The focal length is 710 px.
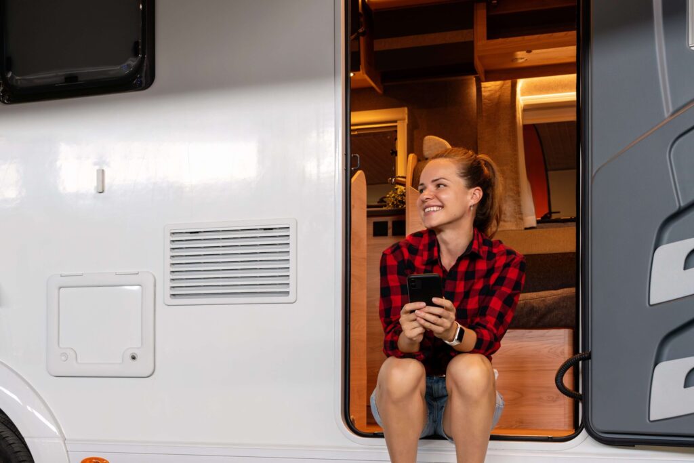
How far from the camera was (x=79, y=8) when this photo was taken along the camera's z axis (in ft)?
7.93

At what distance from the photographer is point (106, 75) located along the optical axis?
2426 millimetres

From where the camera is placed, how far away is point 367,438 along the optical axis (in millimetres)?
2195

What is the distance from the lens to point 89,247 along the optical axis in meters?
2.43

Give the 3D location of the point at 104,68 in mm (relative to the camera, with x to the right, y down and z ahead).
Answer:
(-831, -558, 2422)

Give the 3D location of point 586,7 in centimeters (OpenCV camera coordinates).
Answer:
(70, -65, 207)

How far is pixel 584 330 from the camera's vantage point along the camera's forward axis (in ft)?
6.70

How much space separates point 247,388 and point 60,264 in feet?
2.64

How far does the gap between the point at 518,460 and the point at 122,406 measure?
1.29 m

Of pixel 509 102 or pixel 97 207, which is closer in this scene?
pixel 97 207

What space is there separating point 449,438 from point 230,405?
71 centimetres

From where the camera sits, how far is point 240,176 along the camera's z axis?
2.32 meters

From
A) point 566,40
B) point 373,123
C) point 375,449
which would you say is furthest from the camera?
point 373,123

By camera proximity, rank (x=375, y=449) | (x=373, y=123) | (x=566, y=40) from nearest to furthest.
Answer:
1. (x=375, y=449)
2. (x=566, y=40)
3. (x=373, y=123)

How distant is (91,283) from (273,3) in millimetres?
1124

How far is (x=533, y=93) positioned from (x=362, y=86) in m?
1.23

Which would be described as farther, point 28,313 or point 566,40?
point 566,40

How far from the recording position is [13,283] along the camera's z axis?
8.18ft

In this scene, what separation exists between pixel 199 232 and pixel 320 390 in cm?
65

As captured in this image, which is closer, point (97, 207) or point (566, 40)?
point (97, 207)

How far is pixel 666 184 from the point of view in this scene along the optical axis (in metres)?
1.90

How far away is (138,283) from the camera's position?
2361 millimetres

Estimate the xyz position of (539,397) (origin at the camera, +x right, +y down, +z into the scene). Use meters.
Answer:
(0.76, 0.66, 2.80)
